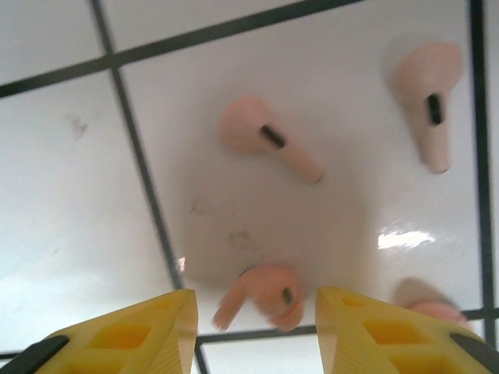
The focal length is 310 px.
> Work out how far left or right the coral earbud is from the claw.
right 0.4 cm
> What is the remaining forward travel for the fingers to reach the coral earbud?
0.6 cm
